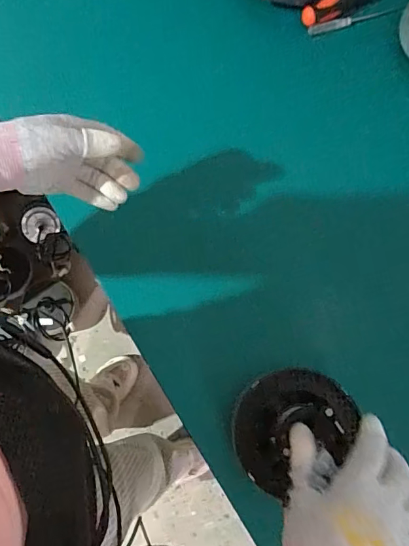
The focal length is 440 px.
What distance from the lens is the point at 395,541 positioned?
0.296 m

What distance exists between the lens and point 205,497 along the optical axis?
115.5 centimetres

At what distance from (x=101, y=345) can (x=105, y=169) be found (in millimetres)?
882

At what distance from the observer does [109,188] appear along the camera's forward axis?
0.417m

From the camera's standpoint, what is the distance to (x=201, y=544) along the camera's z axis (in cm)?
113.2

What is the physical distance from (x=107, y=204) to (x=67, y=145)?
0.084m

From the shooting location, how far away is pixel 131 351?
3.984 feet

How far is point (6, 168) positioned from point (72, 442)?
27.3cm

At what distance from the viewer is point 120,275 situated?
0.508 m

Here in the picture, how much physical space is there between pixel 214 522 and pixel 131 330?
88.4cm

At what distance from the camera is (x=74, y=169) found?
408 millimetres

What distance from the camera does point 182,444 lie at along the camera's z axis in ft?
3.695

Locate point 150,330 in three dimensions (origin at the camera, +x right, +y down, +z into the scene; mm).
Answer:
(-66, 68, 504)

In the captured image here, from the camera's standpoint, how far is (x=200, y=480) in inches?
45.52

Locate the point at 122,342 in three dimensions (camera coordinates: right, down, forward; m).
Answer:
(-0.241, 0.201, 1.226)

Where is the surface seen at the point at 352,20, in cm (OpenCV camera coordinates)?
(18.2, -31.7, 58.8)
